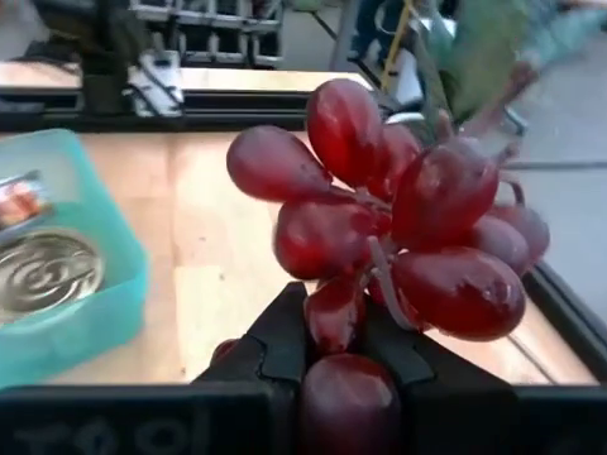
i need the depth for the surface at (319, 101)
A. 6.0 cm B. 9.9 cm
B. 9.9 cm
i need the depth for the surface at (436, 196)
A. 4.1 cm B. 8.9 cm C. 19.2 cm
B. 8.9 cm
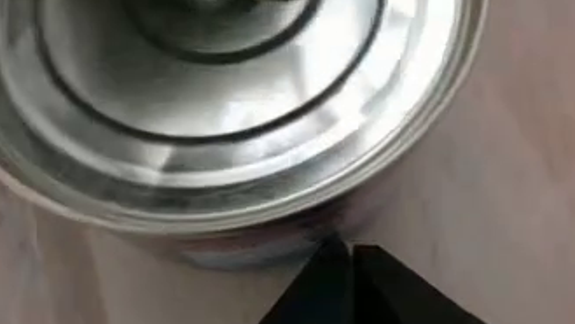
i need the depth for the surface at (378, 2)
A. 16.1 cm B. 8.3 cm
B. 8.3 cm
i need the depth for the surface at (189, 51)
A. 8.2 cm B. 20.8 cm C. 13.0 cm D. 5.1 cm
A. 8.2 cm
